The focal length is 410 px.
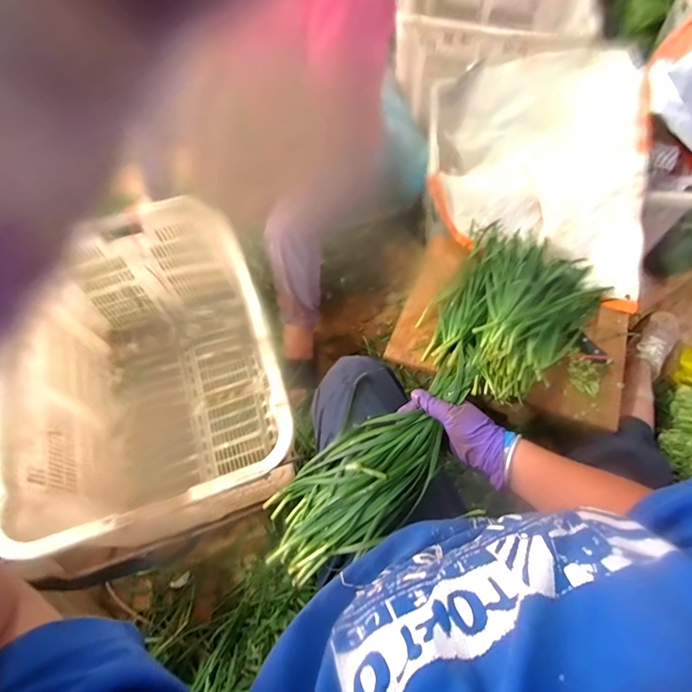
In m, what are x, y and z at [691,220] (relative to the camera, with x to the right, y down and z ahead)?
(0.952, -0.346, 1.132)

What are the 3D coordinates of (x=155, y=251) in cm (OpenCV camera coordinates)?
(-55.0, -27.2, 118.7)

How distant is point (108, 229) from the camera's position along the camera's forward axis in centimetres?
110.2

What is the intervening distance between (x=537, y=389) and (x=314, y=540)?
1.600 feet

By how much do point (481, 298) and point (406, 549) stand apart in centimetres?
60.2

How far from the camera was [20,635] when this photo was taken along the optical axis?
19.1 cm

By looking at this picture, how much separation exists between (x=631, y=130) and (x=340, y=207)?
2.502ft

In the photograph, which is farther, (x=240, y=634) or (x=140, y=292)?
(x=140, y=292)

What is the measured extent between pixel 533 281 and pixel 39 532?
102.6 cm

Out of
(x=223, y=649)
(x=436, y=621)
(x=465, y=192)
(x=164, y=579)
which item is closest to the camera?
(x=436, y=621)

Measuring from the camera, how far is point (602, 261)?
0.935 m

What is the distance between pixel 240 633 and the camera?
83.9 cm

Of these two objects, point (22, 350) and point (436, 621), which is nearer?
point (436, 621)

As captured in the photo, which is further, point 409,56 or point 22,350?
point 409,56

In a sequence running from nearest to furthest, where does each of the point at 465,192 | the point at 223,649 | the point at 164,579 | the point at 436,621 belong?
the point at 436,621 → the point at 223,649 → the point at 164,579 → the point at 465,192

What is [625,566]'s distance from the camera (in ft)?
0.790

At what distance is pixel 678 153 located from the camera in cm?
95.7

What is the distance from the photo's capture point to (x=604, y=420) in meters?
0.760

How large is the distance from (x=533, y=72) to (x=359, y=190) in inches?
23.08

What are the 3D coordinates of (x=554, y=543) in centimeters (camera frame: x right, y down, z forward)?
(13.9, 13.1, 27.4)

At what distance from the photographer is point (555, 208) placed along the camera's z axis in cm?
106.9

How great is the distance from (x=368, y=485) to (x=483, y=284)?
0.580 metres

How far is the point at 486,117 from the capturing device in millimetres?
1339
